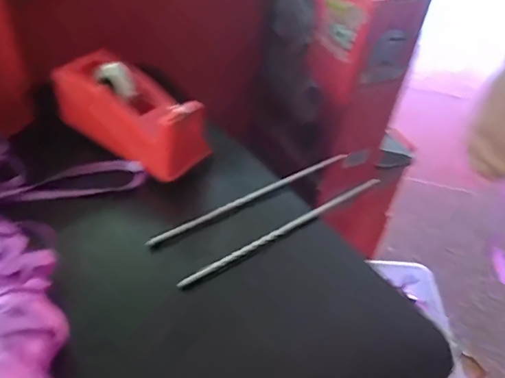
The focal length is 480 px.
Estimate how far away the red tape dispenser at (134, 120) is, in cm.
45.8
